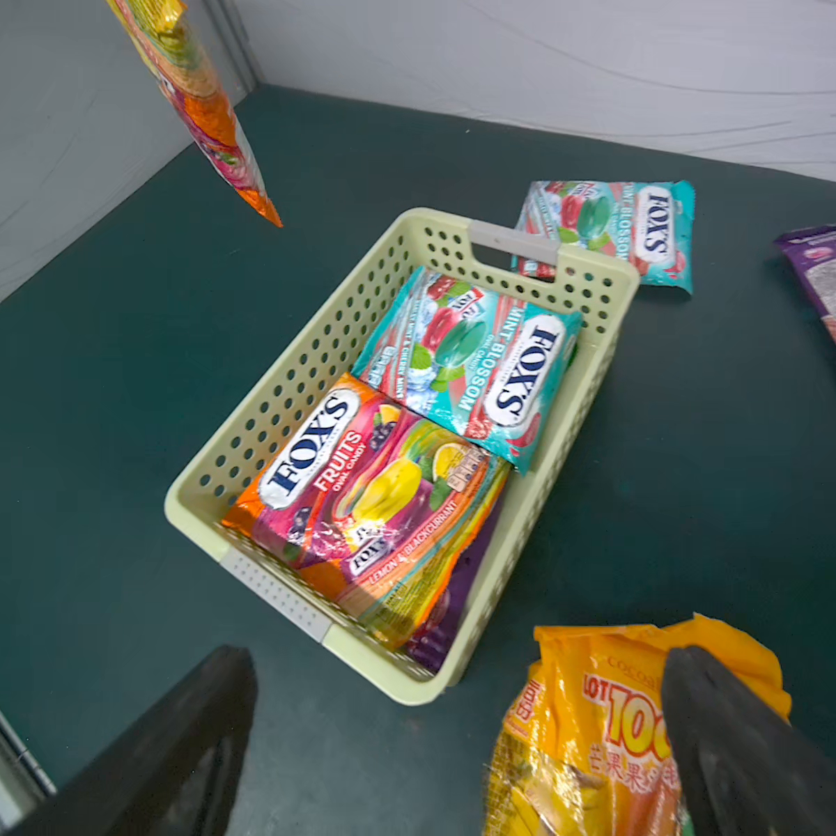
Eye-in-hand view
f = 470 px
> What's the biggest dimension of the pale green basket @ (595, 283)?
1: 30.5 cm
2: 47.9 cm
1
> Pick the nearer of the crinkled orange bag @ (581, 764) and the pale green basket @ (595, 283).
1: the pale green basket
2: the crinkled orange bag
2
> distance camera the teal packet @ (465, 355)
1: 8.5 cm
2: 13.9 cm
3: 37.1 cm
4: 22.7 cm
3
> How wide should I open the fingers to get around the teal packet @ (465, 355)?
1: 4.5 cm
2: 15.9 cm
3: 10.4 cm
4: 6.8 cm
2
